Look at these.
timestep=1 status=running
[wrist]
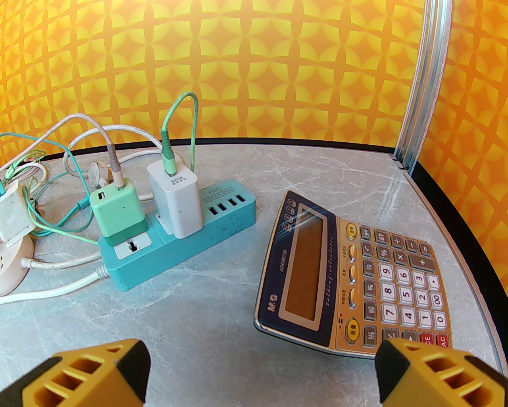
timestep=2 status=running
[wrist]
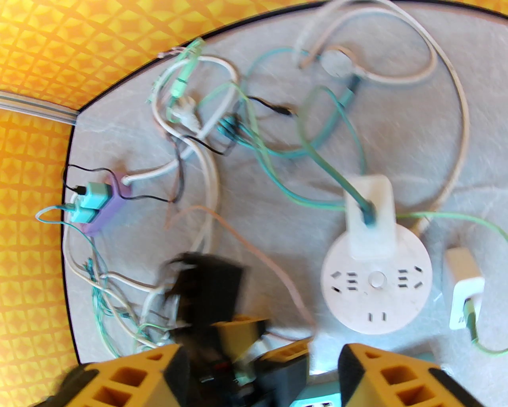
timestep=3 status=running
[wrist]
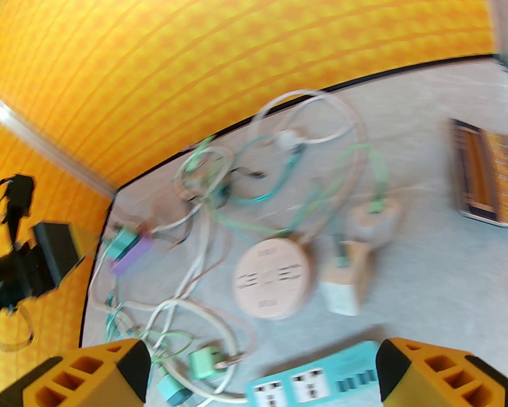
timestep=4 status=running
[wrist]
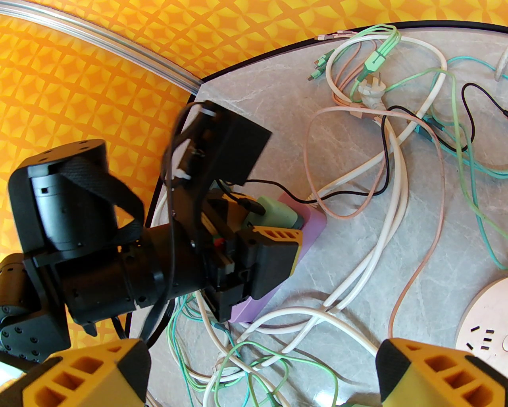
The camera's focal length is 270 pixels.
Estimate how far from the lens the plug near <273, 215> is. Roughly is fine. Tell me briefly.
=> 231 millimetres from the camera.
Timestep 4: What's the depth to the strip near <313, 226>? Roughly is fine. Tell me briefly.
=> It's about 259 millimetres away.
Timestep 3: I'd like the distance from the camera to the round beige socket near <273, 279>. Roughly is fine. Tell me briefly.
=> About 311 millimetres.
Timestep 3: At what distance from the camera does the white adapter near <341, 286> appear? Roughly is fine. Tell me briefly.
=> That's 228 millimetres.
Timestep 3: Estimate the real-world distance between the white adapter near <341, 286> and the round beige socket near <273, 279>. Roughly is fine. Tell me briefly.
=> The distance is about 101 millimetres.
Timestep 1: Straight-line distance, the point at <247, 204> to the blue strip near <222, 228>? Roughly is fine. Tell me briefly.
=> The distance is about 32 millimetres.
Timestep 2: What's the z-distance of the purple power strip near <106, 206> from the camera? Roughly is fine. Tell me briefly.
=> I'd say 380 millimetres.
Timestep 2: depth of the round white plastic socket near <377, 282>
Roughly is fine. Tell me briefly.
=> That's 204 millimetres.
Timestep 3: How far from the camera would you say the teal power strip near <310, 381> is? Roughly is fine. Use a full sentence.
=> The camera is 228 millimetres from the teal power strip near <310, 381>.
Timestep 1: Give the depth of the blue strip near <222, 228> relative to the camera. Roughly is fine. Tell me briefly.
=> 248 millimetres.
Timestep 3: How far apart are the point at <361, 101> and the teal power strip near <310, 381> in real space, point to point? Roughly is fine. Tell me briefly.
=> Roughly 423 millimetres.
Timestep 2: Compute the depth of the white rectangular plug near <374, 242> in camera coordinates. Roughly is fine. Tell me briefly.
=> Depth: 164 millimetres.
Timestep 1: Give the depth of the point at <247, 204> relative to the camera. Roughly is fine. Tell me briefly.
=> The camera is 254 millimetres from the point at <247, 204>.
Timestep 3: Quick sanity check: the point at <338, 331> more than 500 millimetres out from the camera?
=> no
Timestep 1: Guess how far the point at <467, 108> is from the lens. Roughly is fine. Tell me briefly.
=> Depth: 273 millimetres.
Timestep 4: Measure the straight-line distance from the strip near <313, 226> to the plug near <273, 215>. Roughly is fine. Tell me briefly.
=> Approximately 51 millimetres.
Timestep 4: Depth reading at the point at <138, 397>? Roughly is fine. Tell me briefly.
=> Looks like 75 millimetres.
